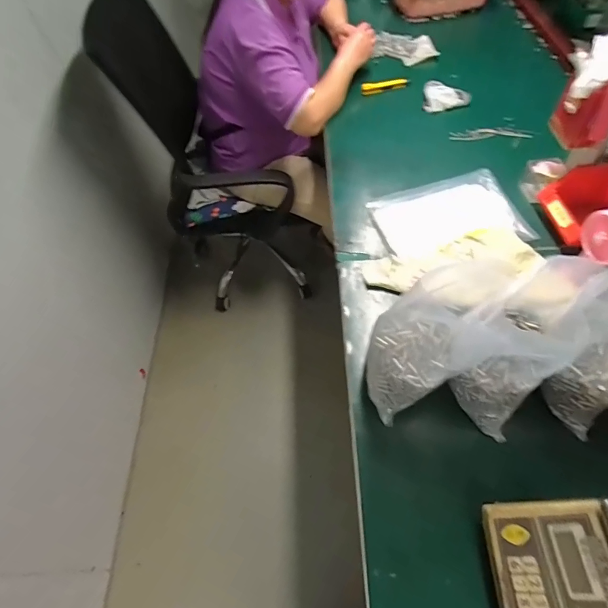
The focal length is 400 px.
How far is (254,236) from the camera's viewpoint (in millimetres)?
1484

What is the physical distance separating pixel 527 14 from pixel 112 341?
144.4 centimetres

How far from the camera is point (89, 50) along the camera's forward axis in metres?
0.77

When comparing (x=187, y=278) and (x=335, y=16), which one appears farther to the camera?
(x=187, y=278)

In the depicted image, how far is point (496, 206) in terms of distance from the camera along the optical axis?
2.403 ft

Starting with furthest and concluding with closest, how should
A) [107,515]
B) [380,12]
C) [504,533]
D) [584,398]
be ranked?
[380,12], [107,515], [584,398], [504,533]

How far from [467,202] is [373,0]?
3.624 ft

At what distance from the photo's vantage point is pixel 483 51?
106.0 cm

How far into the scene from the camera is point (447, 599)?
448mm

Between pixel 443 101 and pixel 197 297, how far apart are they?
1097 mm

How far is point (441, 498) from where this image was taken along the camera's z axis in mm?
493

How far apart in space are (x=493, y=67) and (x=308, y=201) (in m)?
0.58

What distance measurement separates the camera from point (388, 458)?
520 millimetres

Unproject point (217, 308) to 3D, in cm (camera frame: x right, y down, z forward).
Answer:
(-35.0, 2.0, 160.8)

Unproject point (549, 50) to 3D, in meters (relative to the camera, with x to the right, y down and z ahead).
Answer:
(0.639, -0.662, 1.032)

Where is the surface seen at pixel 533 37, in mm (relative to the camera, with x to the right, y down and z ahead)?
(618, -717, 1066)

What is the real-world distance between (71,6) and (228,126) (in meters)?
0.48

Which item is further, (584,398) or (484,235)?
(484,235)

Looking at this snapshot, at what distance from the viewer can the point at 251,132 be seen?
1119mm

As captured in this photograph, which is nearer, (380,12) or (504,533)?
(504,533)

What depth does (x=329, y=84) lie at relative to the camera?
90.5cm

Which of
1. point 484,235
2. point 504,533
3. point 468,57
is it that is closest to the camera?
point 504,533

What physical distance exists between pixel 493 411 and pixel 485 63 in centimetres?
94.7
